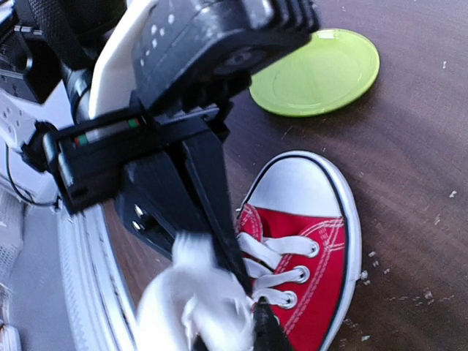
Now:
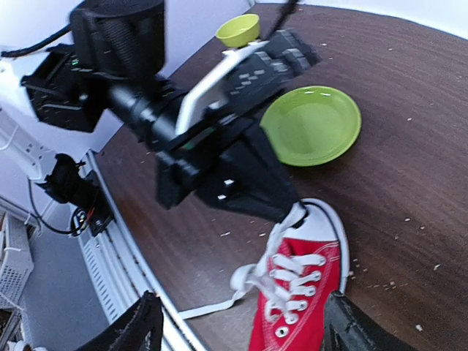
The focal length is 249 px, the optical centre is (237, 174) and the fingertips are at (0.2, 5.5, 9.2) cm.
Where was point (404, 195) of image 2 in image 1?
[446, 157]
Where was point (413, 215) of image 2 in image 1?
[462, 186]
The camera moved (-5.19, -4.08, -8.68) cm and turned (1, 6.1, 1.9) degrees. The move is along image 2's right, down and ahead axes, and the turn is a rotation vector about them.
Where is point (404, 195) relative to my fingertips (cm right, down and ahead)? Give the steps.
Match in image 1: (446, 157)
Lens distortion: too large to triangulate
Estimated depth ≈ 25.0 cm
Right of the camera ≈ 19.9 cm
Down from the camera ≈ 2.6 cm
From the fingertips = (right, down, depth) − fingertips = (19.9, 2.6, 25.0) − (0.2, 5.5, 9.2) = (19.7, -2.9, 15.8) cm
Would the fingertips close on that exact spot? no
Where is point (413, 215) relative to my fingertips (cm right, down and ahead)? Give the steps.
Match in image 1: (462, 186)
Lens distortion: too large to triangulate
Estimated depth ≈ 23.5 cm
Right of the camera ≈ 20.4 cm
Down from the camera ≈ 4.8 cm
From the fingertips = (right, down, depth) − fingertips = (20.4, 4.8, 23.5) − (0.2, 5.5, 9.2) = (20.2, -0.7, 14.3) cm
Would the fingertips close on that exact spot? no
